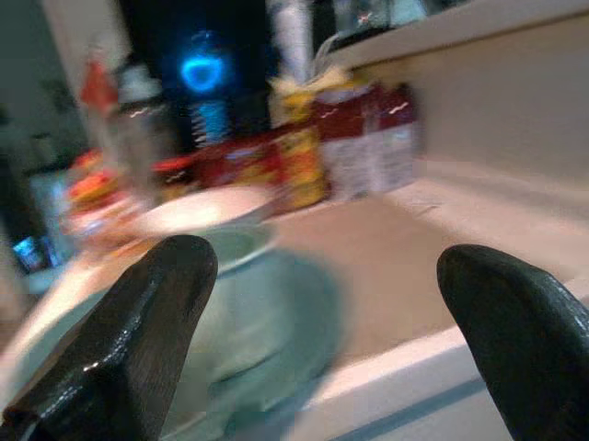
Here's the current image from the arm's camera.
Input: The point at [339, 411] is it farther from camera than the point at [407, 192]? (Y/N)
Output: N
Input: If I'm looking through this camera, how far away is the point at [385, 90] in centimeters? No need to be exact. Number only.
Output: 58
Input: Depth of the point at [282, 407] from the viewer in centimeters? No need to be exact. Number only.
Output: 21
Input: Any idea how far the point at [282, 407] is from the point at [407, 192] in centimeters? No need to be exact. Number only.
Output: 42
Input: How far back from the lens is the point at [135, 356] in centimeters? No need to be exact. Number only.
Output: 6
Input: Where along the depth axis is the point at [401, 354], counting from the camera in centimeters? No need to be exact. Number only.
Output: 26
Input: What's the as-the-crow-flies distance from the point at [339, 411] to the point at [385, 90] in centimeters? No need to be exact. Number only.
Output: 48
